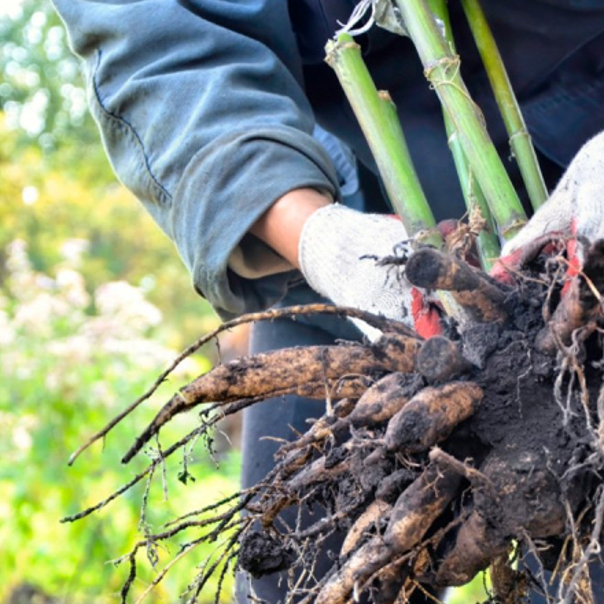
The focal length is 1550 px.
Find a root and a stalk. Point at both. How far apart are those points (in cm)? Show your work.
Root: at (239, 323), depth ≈ 97.9 cm
Stalk: at (450, 136), depth ≈ 104.6 cm
Difference across the image ≈ 18.2 cm
Depth difference = 104.6 - 97.9 = 6.7 cm
Total distance = √(difference across the image² + depth difference²) = √(18.2² + 6.7²) = 19.4 cm
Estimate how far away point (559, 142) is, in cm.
115.9
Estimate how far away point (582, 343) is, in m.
0.92
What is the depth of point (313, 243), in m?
1.03
